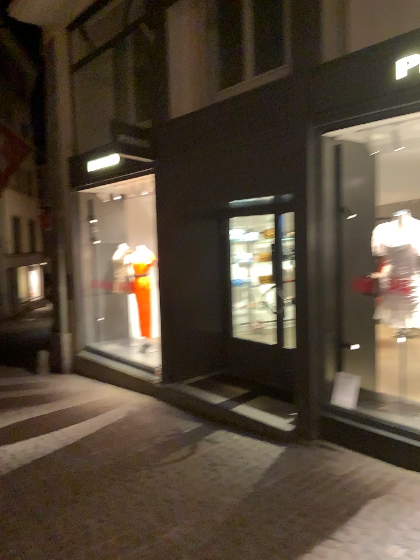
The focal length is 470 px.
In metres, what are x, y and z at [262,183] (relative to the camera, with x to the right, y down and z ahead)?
(0.54, -0.91, 4.73)

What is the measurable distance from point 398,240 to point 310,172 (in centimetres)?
96

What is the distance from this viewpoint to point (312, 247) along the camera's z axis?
13.6 feet

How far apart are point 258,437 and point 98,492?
1535 millimetres

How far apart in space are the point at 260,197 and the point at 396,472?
2772 mm

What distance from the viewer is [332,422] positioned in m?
4.23

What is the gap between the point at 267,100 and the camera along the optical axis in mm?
4559

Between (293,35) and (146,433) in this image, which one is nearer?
(293,35)

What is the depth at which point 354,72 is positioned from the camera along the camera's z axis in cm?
378

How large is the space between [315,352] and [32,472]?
2.68 m

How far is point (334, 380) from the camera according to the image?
14.0ft

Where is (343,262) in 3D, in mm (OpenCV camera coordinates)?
(1270, -107, 4414)

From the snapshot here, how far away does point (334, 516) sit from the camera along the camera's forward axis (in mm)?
2977

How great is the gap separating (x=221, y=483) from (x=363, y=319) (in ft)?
6.49

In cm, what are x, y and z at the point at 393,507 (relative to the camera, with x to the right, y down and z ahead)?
(119, 151, 301)

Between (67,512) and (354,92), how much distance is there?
3902 mm

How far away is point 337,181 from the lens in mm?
4223

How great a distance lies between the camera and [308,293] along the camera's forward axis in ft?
13.7

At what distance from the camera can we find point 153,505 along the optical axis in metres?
3.35
